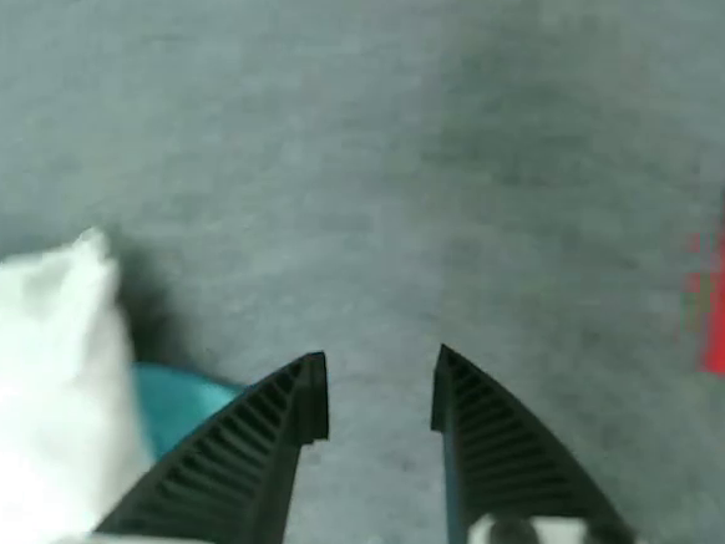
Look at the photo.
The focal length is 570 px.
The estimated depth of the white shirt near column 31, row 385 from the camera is 21.5 cm.
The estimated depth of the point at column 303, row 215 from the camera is 24.8 cm.
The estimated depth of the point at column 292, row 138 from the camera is 24.3 cm.
